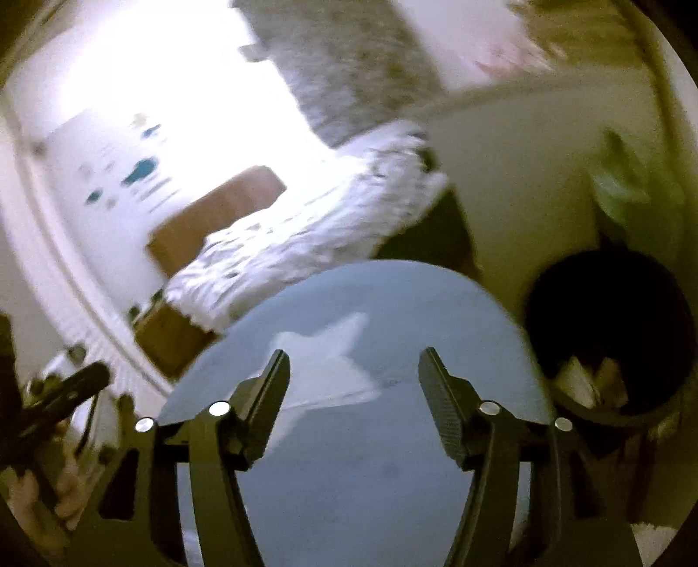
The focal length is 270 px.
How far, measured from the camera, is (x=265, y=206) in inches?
103.47

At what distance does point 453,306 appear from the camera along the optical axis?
26.8cm

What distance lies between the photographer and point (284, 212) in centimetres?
223.7

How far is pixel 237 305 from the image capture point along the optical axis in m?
0.711

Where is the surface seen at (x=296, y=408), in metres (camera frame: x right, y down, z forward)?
(-0.058, 0.124, 0.263)

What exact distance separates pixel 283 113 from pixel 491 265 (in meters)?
2.349

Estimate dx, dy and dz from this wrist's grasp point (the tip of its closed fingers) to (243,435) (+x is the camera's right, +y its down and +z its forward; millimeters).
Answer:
(-36, 9, -56)

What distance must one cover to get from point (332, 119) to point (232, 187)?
1224 millimetres

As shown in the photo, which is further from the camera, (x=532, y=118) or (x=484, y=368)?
(x=532, y=118)

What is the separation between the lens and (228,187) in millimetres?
2379

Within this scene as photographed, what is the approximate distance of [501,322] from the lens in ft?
0.711

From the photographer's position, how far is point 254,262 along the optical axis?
56.60 inches

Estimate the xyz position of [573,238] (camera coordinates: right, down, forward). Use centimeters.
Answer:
(50.6, -12.0, 45.2)

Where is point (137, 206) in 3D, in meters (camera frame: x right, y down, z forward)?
(-1.978, -0.791, 1.827)

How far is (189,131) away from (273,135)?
93.5cm

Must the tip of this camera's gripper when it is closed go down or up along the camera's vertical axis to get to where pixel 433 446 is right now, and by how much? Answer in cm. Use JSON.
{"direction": "down", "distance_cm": 7.5}

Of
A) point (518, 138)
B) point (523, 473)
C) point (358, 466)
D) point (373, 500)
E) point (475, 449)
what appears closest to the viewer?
point (475, 449)

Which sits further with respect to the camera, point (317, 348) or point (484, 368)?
point (317, 348)

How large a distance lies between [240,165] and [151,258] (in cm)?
134.1

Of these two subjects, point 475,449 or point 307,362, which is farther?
point 307,362

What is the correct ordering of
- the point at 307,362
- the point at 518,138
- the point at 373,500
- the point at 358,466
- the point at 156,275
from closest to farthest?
the point at 373,500, the point at 358,466, the point at 307,362, the point at 518,138, the point at 156,275

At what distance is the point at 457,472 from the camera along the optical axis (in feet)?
0.456

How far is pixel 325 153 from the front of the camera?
217.7 cm

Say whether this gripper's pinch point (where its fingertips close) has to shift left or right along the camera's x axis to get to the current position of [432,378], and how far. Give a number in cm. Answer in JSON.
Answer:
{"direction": "right", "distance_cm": 3.0}

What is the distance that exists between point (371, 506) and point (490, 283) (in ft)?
2.334

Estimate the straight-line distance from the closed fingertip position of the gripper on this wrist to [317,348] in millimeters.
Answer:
210

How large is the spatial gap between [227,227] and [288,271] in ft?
6.550
